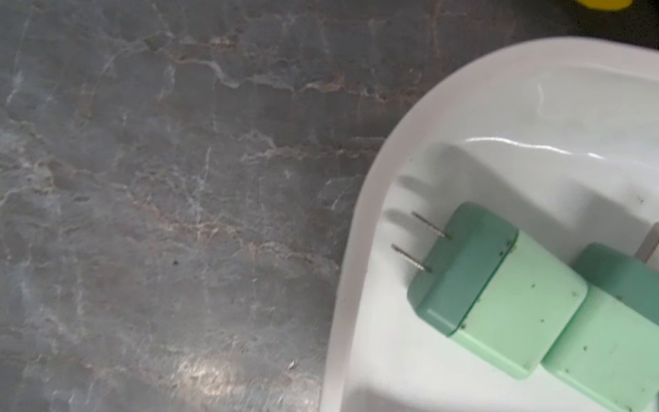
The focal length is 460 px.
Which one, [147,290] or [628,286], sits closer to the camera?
[628,286]

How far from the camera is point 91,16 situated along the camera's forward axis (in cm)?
17.3

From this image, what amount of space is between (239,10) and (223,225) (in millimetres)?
71

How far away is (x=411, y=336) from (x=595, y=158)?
90 mm

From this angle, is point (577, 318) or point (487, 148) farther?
point (487, 148)

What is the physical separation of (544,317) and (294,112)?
4.27 inches

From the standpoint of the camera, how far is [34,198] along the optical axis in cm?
17.8

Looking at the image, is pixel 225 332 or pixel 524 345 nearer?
pixel 524 345

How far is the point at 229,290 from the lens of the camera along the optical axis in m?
0.179

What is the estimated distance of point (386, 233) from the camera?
0.175 meters

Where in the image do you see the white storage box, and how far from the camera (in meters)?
(353, 308), 0.109 meters

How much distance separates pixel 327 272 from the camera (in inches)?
6.99

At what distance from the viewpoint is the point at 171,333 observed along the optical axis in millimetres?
180

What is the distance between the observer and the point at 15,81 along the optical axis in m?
0.175

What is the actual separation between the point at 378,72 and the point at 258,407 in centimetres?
13.0

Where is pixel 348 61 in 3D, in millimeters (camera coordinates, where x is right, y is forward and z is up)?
(7, 173, 47)

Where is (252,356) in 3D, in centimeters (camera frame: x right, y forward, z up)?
(-3.0, 18.0, -5.7)

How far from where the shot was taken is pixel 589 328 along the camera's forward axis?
0.147 meters
